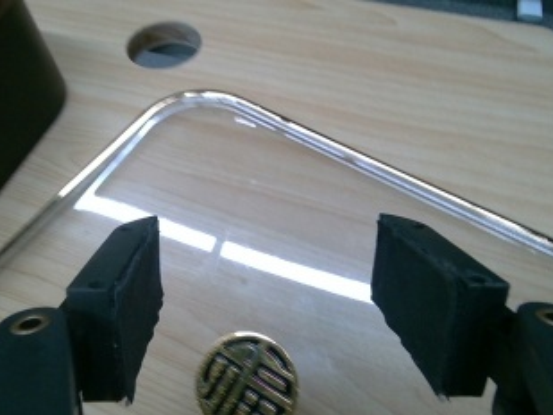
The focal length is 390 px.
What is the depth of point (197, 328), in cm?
16.2
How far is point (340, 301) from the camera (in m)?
0.165
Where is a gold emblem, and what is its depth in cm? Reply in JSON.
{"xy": [247, 376], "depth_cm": 12.2}
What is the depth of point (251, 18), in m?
0.268
